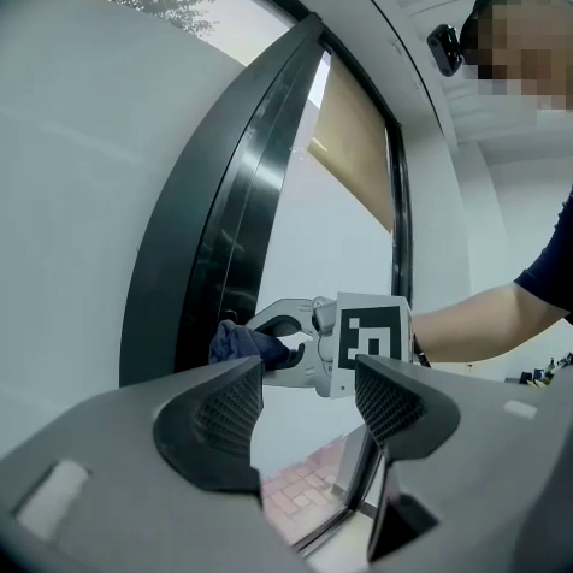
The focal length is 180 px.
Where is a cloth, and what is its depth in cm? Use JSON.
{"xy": [241, 343], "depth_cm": 17.0}
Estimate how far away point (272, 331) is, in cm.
21.4
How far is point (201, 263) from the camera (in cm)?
21.2
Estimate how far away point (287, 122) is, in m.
0.36
